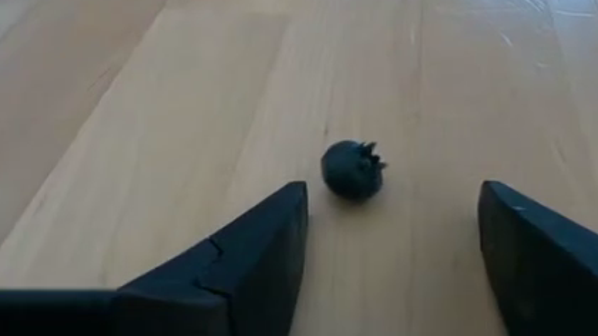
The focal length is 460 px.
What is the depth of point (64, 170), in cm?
11.4
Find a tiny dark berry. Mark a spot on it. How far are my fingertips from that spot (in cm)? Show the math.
Where the fingertips would meet: at (397, 205), depth ≈ 11.0 cm
Tiny dark berry: at (353, 170), depth ≈ 10.8 cm
Ahead = object depth − fingertip depth = 10.8 − 11.0 = -0.2 cm
Right of the fingertips ≈ -1.0 cm
Down from the fingertips ≈ -0.9 cm
Total distance = √(ahead² + right² + down²) = √((-0.2)² + (-1.0)² + (-0.9)²) = 1.4 cm
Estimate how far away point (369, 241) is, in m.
0.104
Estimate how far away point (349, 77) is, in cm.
13.9
